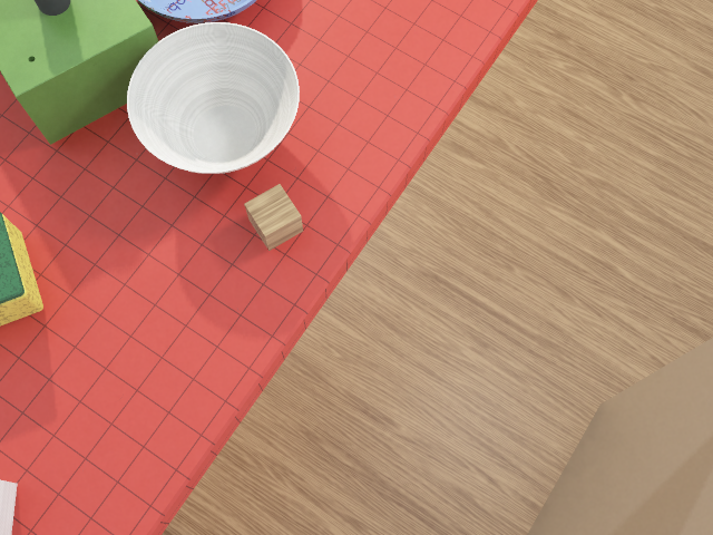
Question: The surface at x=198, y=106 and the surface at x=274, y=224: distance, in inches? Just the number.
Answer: 4.5

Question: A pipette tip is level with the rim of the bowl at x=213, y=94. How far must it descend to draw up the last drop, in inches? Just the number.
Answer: 2.0

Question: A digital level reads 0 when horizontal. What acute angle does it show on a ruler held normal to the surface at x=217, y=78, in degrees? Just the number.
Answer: 36

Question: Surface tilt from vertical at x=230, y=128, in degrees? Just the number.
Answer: 90

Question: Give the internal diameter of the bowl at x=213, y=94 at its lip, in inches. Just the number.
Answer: 4.3

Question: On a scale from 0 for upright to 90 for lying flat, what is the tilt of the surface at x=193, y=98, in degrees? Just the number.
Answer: 38

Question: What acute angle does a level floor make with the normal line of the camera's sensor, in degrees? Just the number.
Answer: 71

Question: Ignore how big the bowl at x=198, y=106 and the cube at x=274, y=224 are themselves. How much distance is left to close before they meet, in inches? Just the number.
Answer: 0.8

